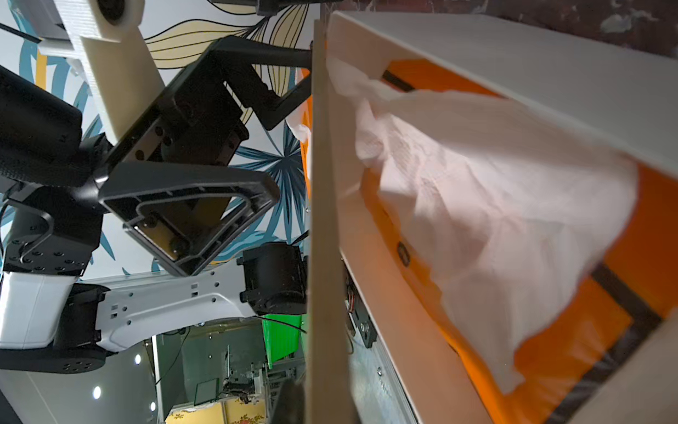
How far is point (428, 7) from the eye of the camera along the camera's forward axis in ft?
0.933

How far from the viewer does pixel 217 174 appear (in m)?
0.163

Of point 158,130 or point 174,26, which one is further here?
point 174,26

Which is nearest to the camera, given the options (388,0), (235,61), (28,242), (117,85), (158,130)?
(117,85)

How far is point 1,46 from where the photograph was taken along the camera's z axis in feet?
1.702

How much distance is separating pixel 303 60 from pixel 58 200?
0.676ft

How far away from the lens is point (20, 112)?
0.206 metres

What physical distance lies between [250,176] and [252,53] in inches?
4.09

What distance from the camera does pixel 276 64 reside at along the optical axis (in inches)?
8.86

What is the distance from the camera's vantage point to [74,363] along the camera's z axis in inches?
17.25

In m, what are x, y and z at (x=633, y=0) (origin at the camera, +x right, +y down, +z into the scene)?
(0.117, -0.079, 0.149)

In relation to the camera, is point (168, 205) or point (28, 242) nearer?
point (168, 205)

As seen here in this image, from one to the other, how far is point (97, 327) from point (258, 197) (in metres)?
0.413

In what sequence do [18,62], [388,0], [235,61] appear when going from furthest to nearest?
[18,62] > [388,0] > [235,61]

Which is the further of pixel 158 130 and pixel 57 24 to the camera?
pixel 158 130

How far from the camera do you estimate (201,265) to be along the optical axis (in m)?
0.198

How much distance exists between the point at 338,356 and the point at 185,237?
5.62 inches

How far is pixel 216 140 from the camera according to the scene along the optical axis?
0.803 feet

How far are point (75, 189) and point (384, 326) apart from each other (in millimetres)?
228

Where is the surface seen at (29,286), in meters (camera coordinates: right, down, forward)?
(-0.276, 0.061, 0.319)

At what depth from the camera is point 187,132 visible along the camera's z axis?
22.1 centimetres

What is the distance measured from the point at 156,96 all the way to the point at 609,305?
23.9 cm

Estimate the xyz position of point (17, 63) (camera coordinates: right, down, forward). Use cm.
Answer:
(-50.1, -21.6, 53.6)
